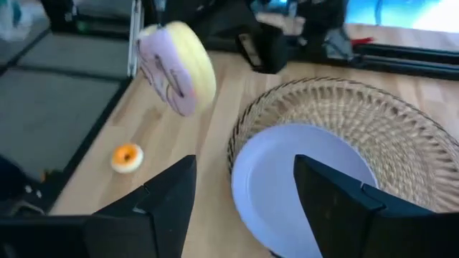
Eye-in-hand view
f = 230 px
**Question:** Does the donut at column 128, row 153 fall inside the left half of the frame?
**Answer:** yes

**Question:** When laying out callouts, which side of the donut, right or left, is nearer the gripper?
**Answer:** right

